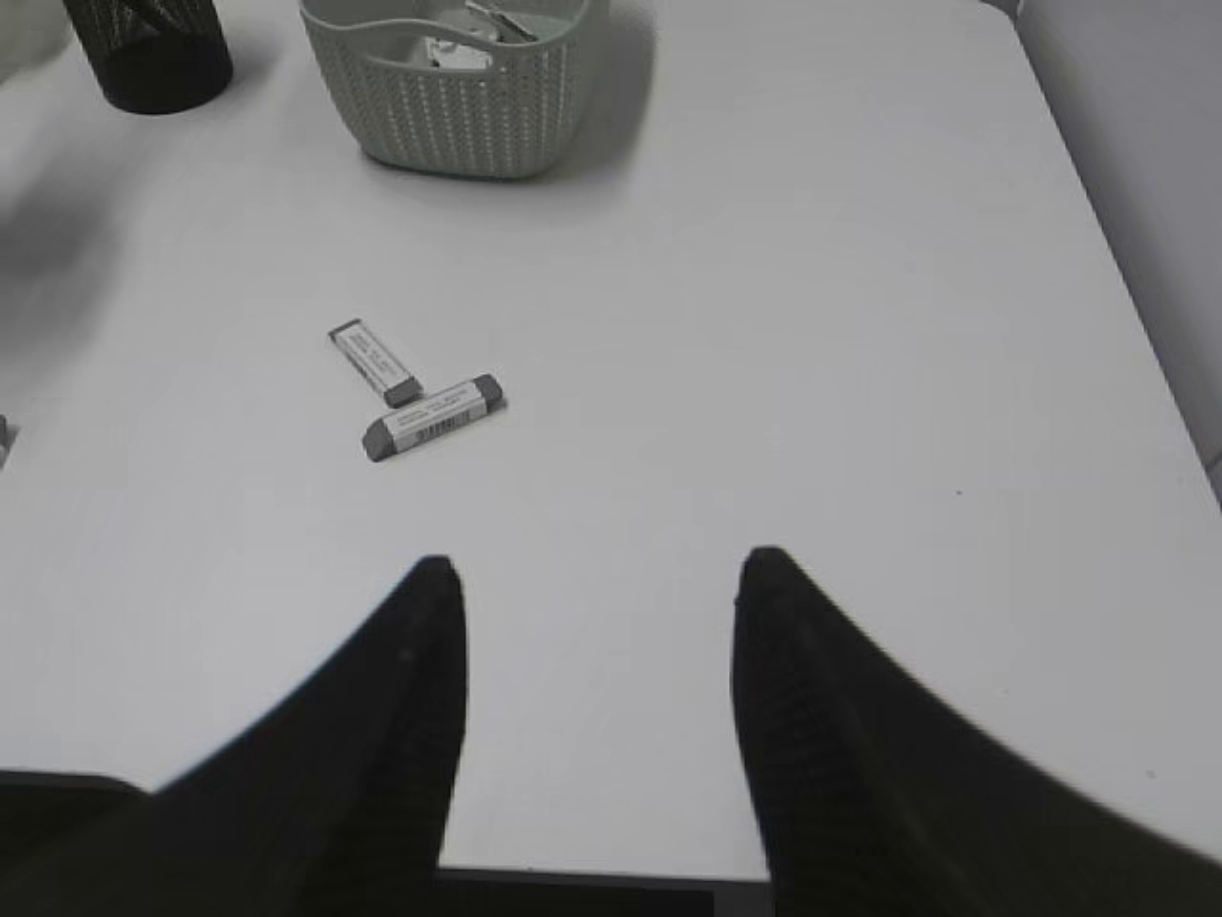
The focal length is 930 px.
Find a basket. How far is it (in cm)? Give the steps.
Pixel: (459, 107)
Edges: (329, 90), (592, 90)
Span in the image = 592 - 329 = 263 px
Physical span: about 14.0 cm
Distance = focal length * physical span / span in the image = 930 * 14.0 / 263 = 49.5 cm
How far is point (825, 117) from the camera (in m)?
0.576
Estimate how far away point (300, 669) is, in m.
0.351
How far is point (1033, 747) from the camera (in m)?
0.340
